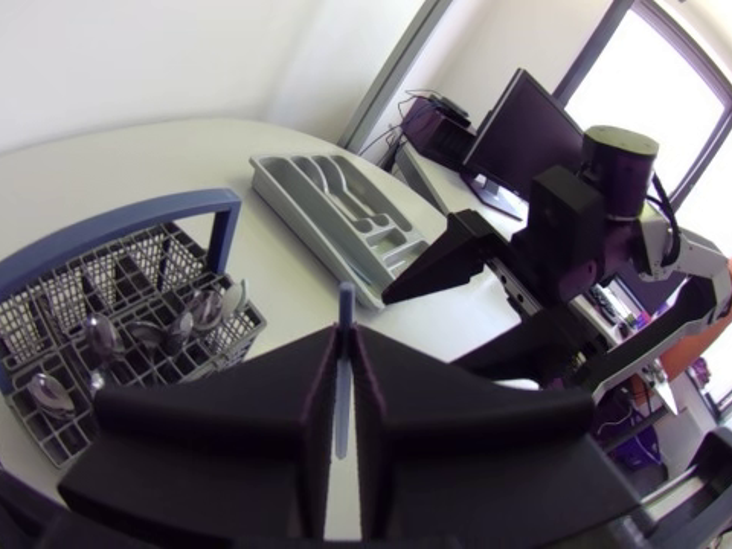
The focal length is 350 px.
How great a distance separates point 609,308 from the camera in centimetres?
140.1

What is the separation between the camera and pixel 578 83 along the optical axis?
5.432 ft

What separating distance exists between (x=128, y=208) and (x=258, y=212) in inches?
16.72

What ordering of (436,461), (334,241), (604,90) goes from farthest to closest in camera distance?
1. (604,90)
2. (334,241)
3. (436,461)

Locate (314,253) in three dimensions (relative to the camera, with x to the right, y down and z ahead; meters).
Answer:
(-0.085, -0.034, 0.575)

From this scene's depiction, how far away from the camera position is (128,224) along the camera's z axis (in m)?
0.158

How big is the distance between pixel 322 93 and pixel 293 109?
13.8 centimetres

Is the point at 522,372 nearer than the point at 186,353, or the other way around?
the point at 522,372

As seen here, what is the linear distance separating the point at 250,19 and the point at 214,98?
21.9 cm

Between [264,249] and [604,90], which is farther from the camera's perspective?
[604,90]

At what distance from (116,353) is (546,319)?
27.7 centimetres

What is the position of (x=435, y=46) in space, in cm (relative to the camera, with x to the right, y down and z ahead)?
(39.2, -120.1, 152.8)

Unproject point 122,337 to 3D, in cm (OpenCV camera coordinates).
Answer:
(-17.6, 5.0, 20.4)

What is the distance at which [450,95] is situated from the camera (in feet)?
6.547

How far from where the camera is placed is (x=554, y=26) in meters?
1.530

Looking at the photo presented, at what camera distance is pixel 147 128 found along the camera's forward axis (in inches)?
22.11

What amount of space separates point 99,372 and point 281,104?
38.38 inches

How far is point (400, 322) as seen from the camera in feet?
1.892

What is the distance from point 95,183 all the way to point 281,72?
0.634m

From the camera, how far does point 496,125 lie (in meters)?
1.132

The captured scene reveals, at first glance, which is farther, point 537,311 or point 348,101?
point 348,101

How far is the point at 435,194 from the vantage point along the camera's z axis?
1.161 meters

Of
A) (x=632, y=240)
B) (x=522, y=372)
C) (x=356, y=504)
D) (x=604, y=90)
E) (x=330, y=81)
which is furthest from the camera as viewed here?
(x=604, y=90)
